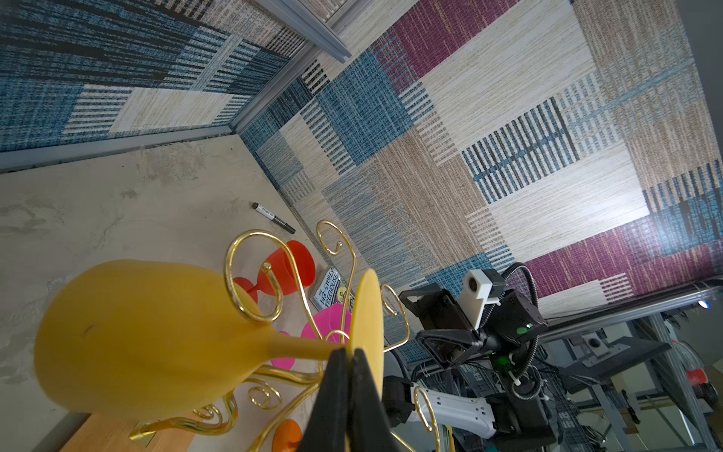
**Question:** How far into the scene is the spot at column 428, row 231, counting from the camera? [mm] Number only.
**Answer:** 764

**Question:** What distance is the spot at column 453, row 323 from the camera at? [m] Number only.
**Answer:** 0.405

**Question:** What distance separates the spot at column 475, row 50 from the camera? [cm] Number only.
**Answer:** 57.8

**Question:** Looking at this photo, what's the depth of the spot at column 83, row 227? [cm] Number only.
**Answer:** 36.1

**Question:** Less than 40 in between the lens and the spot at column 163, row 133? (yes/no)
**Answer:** yes

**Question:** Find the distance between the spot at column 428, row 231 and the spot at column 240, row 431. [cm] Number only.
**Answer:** 61.9

